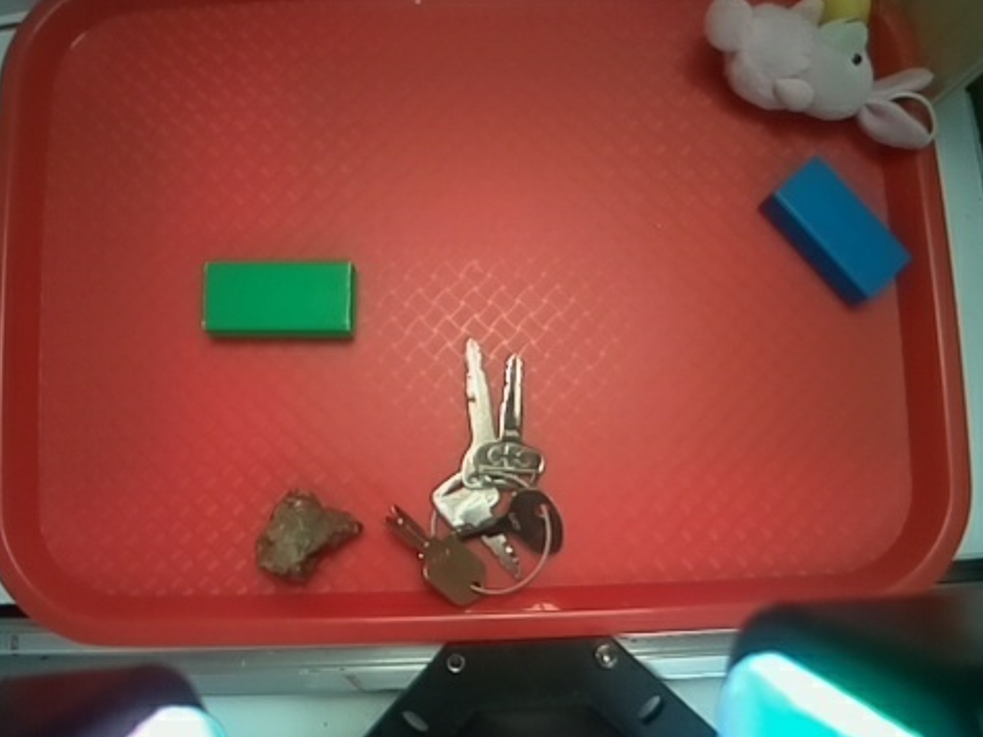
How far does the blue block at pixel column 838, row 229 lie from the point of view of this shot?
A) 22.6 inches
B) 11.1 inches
B
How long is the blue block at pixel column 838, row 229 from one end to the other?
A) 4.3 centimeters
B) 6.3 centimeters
B
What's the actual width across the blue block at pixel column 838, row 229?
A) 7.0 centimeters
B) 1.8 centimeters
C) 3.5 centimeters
C
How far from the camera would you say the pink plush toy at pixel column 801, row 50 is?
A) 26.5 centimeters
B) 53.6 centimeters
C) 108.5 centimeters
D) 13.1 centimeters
A
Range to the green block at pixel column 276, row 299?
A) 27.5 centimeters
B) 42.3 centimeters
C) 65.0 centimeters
A
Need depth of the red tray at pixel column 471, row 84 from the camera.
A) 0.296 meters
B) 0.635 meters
A
